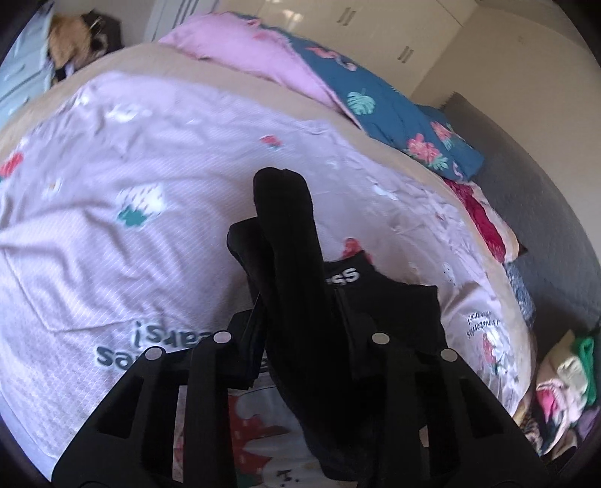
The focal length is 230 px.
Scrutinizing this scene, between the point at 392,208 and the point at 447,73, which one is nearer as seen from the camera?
the point at 392,208

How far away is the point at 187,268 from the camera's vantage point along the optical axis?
214mm

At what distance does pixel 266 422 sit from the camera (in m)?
0.162

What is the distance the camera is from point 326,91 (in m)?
0.807

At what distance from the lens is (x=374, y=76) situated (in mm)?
808

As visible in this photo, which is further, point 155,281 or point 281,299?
point 155,281

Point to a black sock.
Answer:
(289,240)

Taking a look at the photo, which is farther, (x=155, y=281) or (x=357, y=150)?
(x=357, y=150)

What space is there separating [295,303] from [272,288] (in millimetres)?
17

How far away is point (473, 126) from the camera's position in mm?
1296

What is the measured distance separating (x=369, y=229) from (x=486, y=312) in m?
0.439

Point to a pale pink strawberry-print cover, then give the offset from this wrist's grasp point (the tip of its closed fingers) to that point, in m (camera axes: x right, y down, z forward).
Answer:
(150,233), offset (-0.159, -0.041, 0.078)

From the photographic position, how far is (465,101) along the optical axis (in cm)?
138.6

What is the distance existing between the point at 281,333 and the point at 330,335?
24 mm

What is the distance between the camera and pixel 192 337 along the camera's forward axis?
0.594ft

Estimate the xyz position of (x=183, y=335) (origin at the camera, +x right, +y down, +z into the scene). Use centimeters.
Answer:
(-10.6, 8.7, 17.7)

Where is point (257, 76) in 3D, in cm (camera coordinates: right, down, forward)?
(-17.8, -67.5, 77.1)

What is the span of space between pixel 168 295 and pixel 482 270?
2.574ft

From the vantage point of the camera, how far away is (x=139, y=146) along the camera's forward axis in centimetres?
26.2
